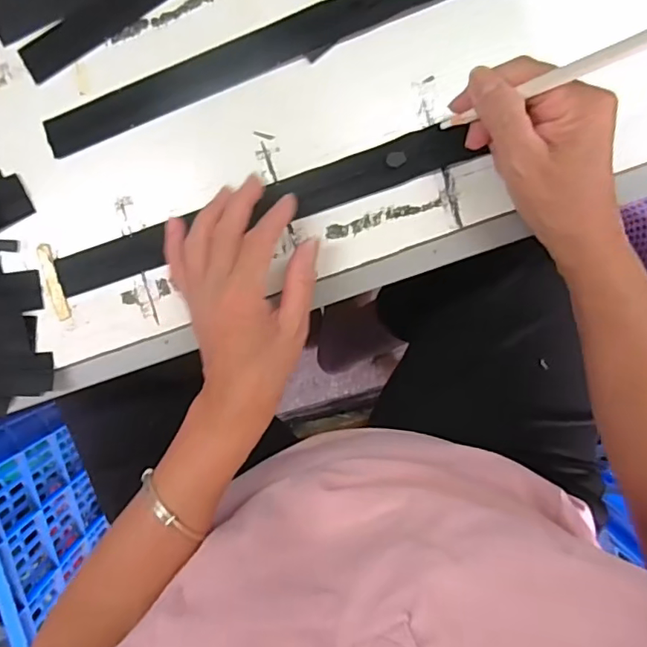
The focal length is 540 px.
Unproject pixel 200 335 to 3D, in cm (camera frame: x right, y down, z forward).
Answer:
(-8.4, 0.8, 35.6)

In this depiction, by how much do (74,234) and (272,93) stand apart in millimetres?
180

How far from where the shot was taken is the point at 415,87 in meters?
0.387

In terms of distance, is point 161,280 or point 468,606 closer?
point 468,606

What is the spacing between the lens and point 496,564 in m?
0.263

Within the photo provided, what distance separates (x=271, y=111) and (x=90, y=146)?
0.451ft

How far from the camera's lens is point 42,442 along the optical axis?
28.46 inches

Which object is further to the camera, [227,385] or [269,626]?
[227,385]

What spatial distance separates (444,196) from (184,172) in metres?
0.187

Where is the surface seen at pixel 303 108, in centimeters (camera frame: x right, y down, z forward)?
(-1.6, -15.3, 38.3)

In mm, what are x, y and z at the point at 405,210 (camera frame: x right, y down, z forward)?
(56, -80, 392)

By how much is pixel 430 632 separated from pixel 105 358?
28.7cm

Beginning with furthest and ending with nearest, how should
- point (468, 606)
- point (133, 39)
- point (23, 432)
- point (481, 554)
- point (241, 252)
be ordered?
point (23, 432), point (133, 39), point (241, 252), point (481, 554), point (468, 606)

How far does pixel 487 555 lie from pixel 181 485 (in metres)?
0.183

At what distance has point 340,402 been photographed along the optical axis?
743 mm

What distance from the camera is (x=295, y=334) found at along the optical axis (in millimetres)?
347

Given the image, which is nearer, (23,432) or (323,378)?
(23,432)

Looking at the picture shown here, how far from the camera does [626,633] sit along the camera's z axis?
0.227m

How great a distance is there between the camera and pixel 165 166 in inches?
15.15

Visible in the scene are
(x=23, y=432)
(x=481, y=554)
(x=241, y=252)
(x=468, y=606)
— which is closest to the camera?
(x=468, y=606)

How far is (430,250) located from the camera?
1.317 ft

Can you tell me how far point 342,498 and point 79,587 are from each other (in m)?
0.186

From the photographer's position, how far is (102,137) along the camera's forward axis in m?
0.383
